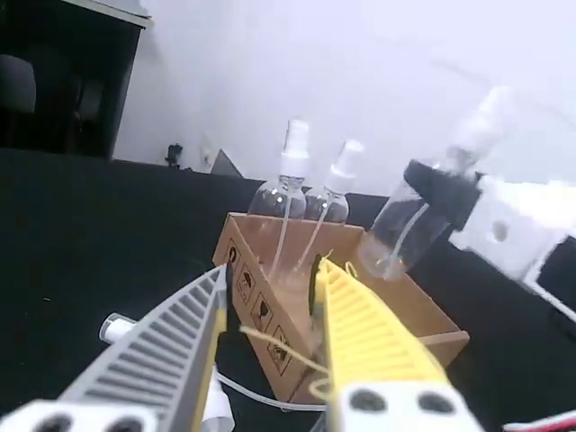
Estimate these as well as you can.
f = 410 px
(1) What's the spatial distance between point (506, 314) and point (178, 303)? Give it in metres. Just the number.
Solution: 0.516
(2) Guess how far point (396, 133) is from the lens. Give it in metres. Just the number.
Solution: 0.821
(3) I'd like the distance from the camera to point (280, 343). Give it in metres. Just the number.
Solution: 0.273
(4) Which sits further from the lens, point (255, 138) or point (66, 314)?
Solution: point (255, 138)
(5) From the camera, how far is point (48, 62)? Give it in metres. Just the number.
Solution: 0.927
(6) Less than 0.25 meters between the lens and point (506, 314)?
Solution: No.
